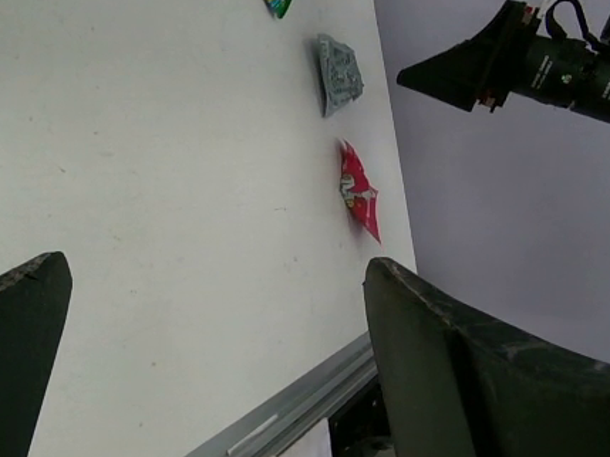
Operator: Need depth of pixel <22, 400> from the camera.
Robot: Roughly 0.115 m from the viewpoint.
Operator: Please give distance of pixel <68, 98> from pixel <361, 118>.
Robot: Around 0.453 m.
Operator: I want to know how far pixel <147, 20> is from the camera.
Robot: I'd say 0.386 m.
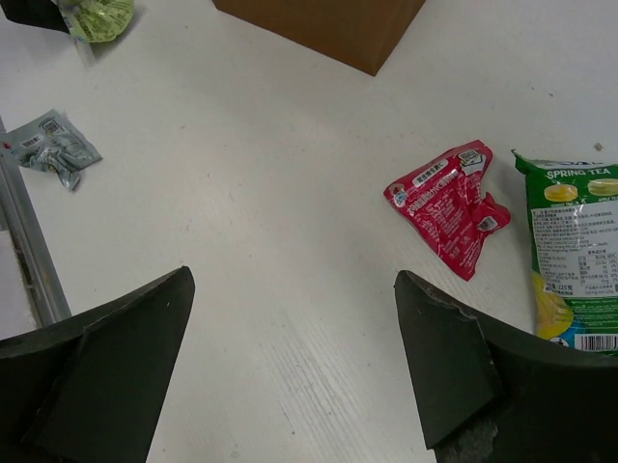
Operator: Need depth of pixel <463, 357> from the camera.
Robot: Roughly 0.086 m from the viewpoint.
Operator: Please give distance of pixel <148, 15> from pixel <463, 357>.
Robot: Around 0.517 m.
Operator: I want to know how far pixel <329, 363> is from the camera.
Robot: I'd say 0.309 m.
